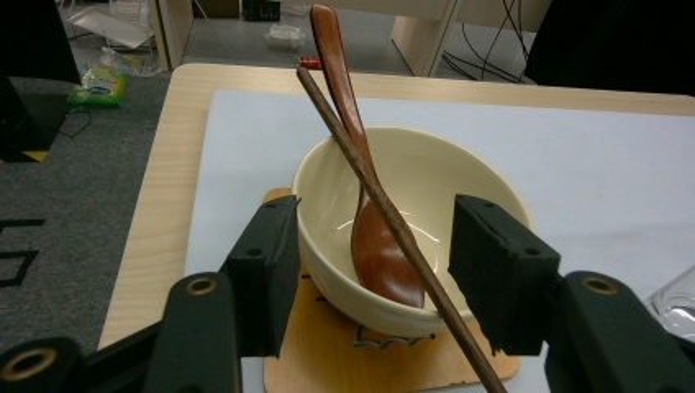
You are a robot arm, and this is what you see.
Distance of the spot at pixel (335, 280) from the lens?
Around 14.5 centimetres
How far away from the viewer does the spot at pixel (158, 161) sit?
Around 28.5 centimetres
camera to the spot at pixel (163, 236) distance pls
Around 23.9 centimetres
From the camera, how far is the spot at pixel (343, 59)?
Around 20.6 centimetres
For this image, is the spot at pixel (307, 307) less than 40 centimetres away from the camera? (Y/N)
Y
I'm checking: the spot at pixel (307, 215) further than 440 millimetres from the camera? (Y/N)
N
